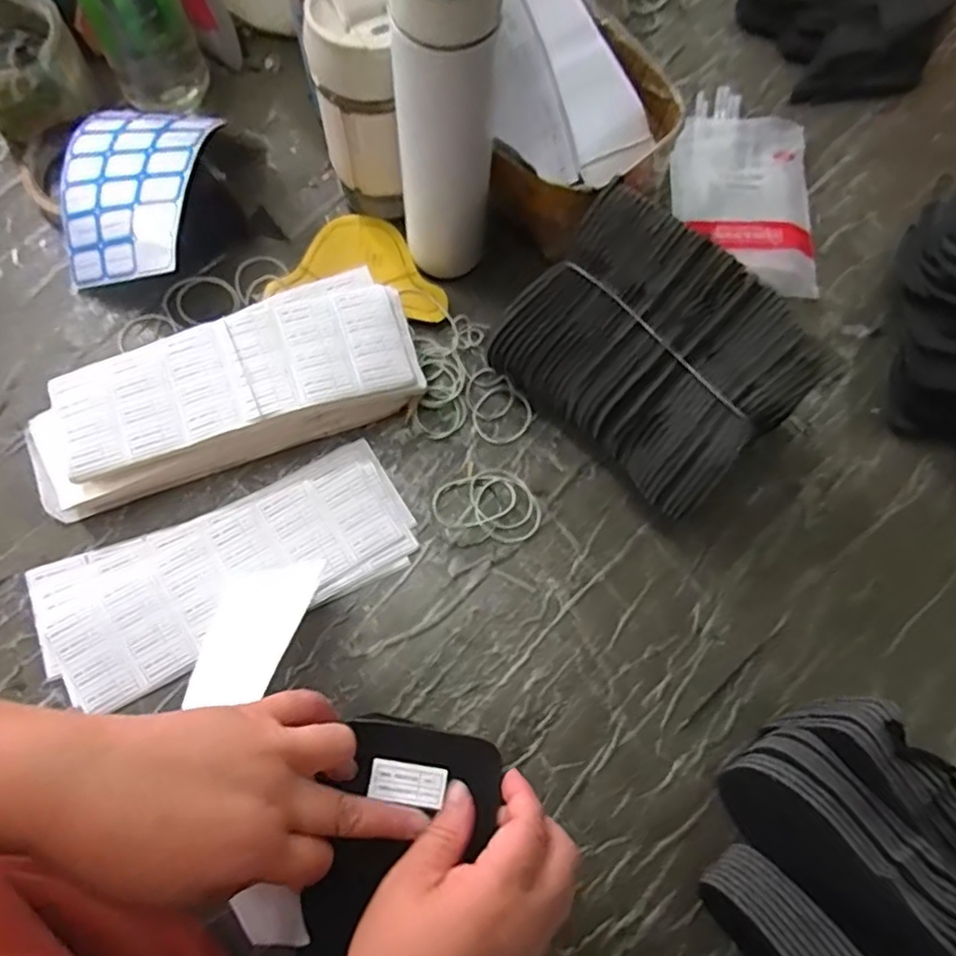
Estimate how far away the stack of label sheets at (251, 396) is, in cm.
48.9
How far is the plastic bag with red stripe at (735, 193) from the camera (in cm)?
56.4
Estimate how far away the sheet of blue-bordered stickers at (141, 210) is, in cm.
50.5
